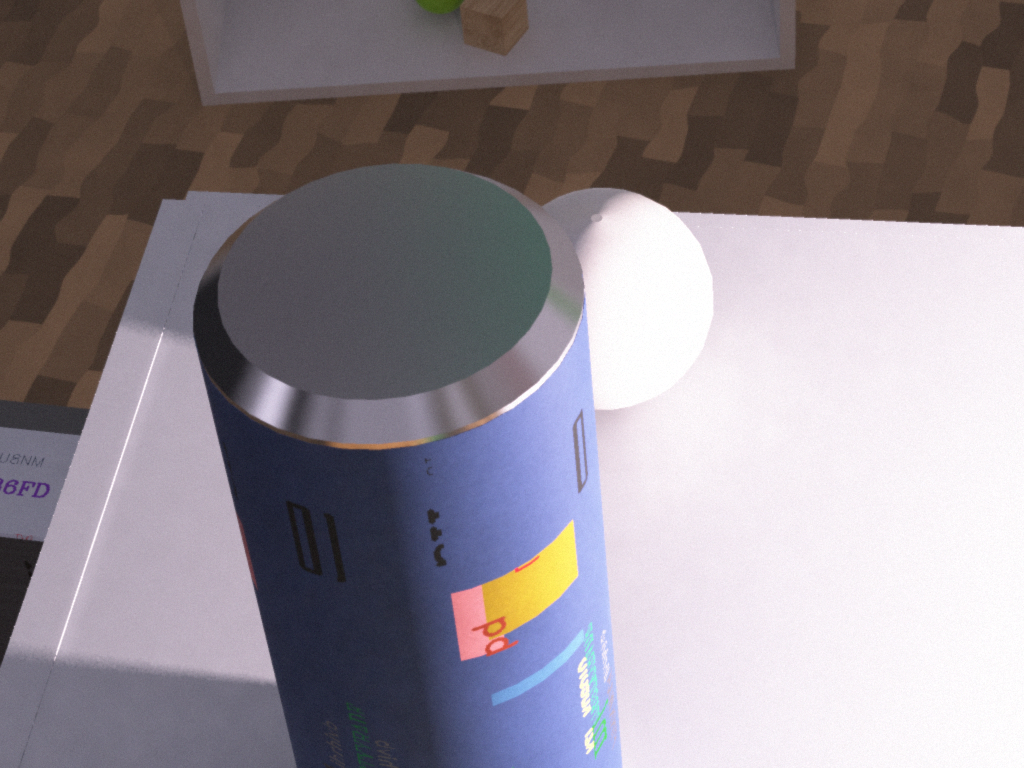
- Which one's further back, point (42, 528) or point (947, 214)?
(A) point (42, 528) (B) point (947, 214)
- (B) point (947, 214)
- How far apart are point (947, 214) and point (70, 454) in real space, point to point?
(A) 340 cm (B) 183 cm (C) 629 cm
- (B) 183 cm
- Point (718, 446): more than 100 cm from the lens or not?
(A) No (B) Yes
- (A) No
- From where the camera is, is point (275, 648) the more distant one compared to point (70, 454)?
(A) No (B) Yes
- (A) No
